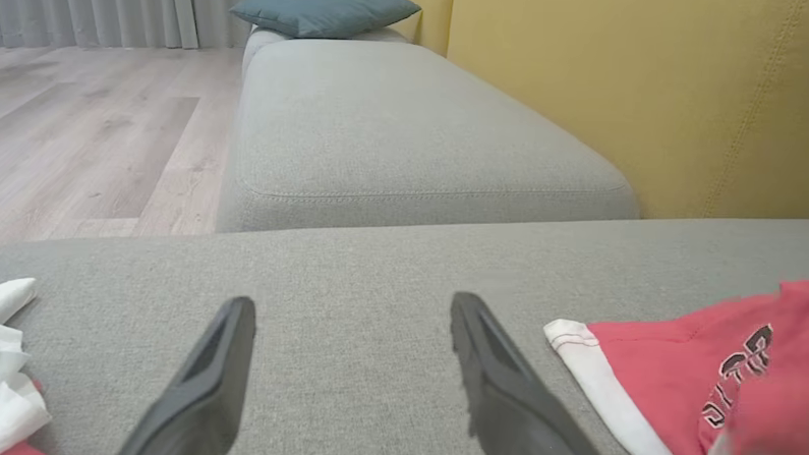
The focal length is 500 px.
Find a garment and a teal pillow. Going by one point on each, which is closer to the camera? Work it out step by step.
Garment: pixel (800, 384), depth ≈ 15.6 cm
Teal pillow: pixel (334, 9), depth ≈ 155.6 cm
Depths: 15.6 < 155.6
Closer: garment
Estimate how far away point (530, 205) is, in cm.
63.1
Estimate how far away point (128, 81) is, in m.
2.489
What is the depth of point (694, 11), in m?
0.617
